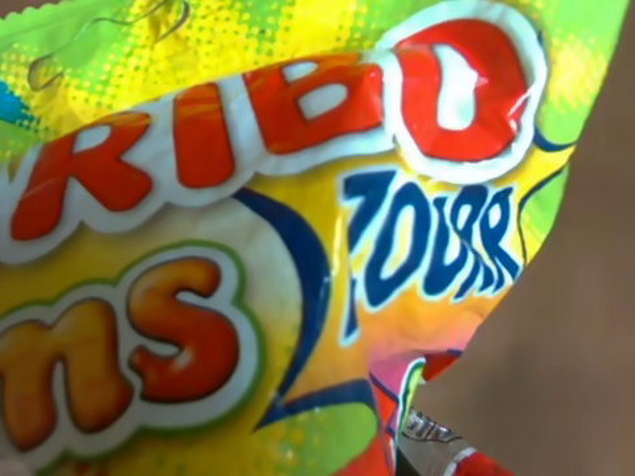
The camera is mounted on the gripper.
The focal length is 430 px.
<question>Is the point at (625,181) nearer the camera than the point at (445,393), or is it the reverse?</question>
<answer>The point at (445,393)</answer>
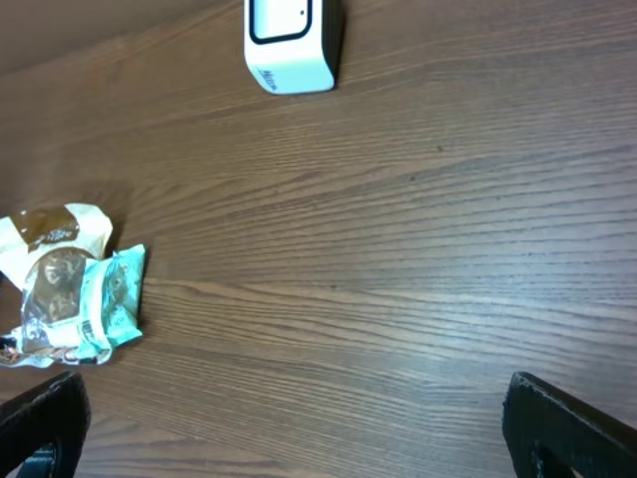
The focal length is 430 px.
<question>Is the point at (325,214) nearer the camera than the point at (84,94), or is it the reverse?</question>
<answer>The point at (325,214)</answer>
